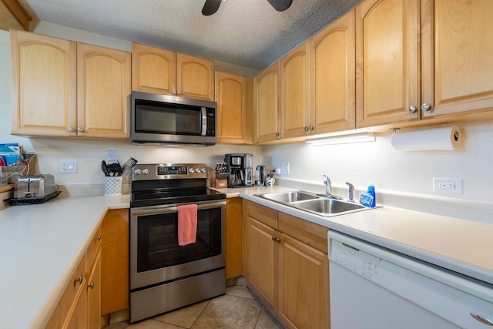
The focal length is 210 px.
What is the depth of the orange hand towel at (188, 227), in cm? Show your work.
Endpoints: (187, 204), (187, 245)
Physical span: about 32.8 cm
Span in pixels = 245 - 204 = 41 px
Distance from the camera = focal length * physical span / span in pixels = 210 * 32.8 / 41 = 168.0 cm
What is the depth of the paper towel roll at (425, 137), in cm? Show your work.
Endpoints: (390, 140), (460, 137)
Physical span: about 38.0 cm
Span in pixels = sqrt((460 - 390)^2 + (140 - 137)^2) = 70 px
Distance from the camera = focal length * physical span / span in pixels = 210 * 38.0 / 70 = 114.0 cm
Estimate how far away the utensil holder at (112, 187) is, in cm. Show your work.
Endpoints: (113, 176), (113, 195)
Physical span: about 17.7 cm
Span in pixels = 195 - 176 = 19 px
Distance from the camera = focal length * physical span / span in pixels = 210 * 17.7 / 19 = 195.6 cm
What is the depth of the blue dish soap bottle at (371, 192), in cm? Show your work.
Endpoints: (369, 181), (373, 207)
Physical span: about 17.1 cm
Span in pixels = sqrt((373 - 369)^2 + (207 - 181)^2) = 26 px
Distance from the camera = focal length * physical span / span in pixels = 210 * 17.1 / 26 = 138.1 cm
